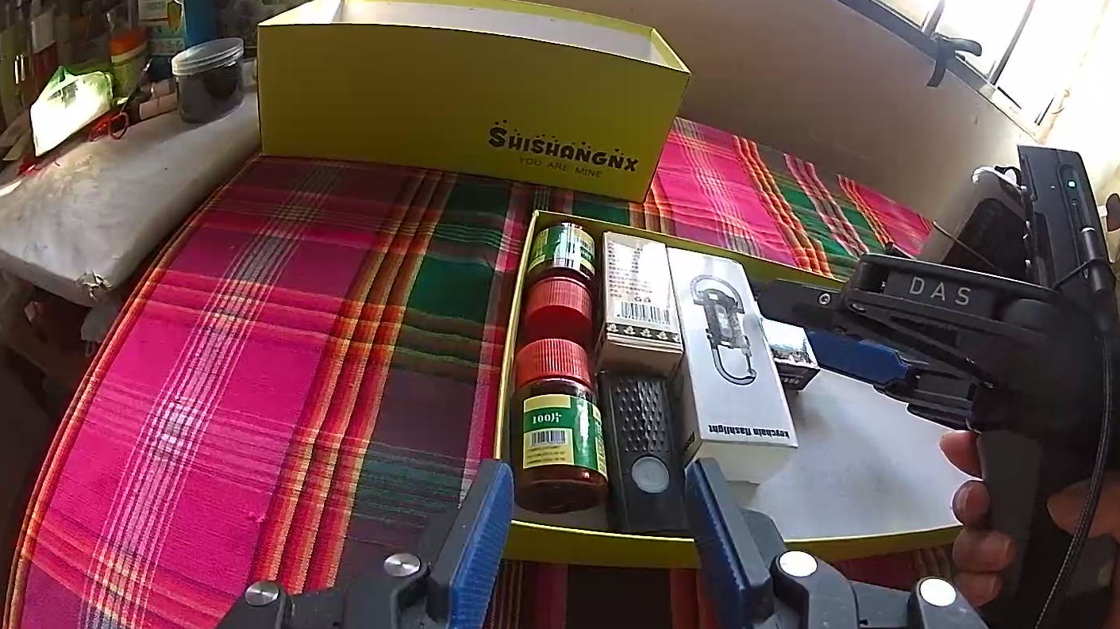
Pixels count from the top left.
Operator: depth of the dark jar @ [555, 417]
Tell me briefly.
Robot: Roughly 15.0cm.
Operator: Can I get the width of the dark jar @ [555, 417]? Tell me briefly.
Robot: My estimate is 2.9cm.
Operator: What's the 3D distance the beige box @ [638, 306] to the dark jar @ [555, 417]? Tell me briefly.
Robot: It's about 6.4cm.
